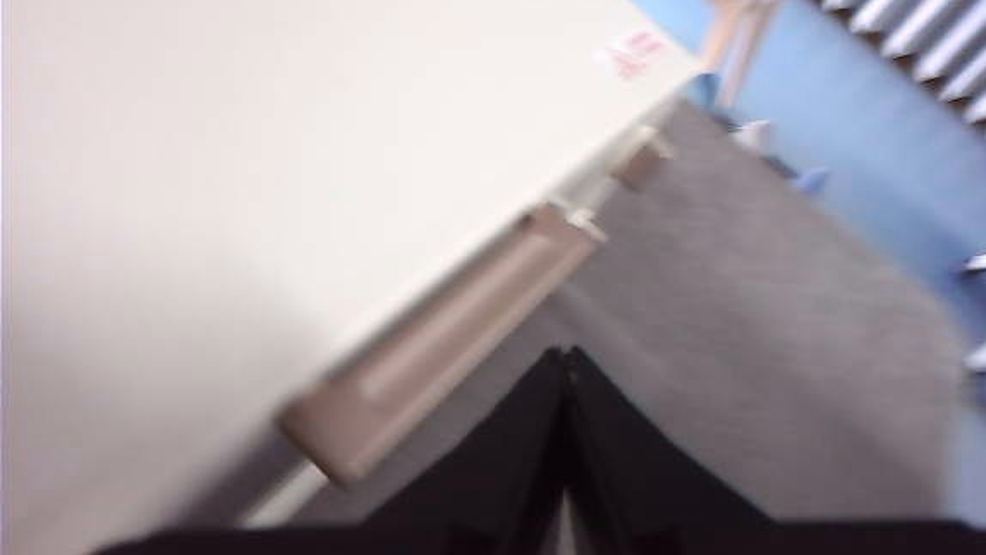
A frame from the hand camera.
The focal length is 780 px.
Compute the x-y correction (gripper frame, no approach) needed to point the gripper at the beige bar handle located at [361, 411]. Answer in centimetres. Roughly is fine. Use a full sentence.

The sideways and vertical offset from the gripper's axis to the beige bar handle located at [361, 411] is 6 centimetres to the left and 6 centimetres down.

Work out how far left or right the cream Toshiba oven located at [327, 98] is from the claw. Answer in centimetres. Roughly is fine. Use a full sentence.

For the fingers to line up with the cream Toshiba oven located at [327, 98], the hand should shift 8 centimetres to the left.

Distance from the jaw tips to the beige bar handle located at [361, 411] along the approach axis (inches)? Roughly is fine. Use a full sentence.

For the fingertips to be even with the beige bar handle located at [361, 411], the arm must advance 3 inches.

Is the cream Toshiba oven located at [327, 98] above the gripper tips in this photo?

Yes.

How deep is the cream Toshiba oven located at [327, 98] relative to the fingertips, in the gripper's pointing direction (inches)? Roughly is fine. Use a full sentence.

Along the gripper's pointing direction, the cream Toshiba oven located at [327, 98] lies ahead of the fingertips by 7 inches.

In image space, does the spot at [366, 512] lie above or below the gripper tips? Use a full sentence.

The spot at [366, 512] appears below the gripper tips in the frame.

